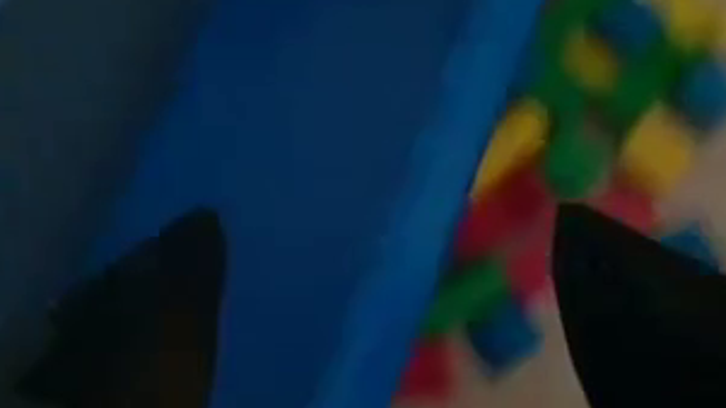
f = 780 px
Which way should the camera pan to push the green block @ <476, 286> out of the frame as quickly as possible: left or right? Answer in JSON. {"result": "left"}
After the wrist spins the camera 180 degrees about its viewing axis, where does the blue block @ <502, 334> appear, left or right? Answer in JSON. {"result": "left"}
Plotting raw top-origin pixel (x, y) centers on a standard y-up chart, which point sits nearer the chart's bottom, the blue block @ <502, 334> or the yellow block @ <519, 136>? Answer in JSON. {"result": "the yellow block"}
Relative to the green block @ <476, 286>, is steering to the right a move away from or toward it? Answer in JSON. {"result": "toward"}
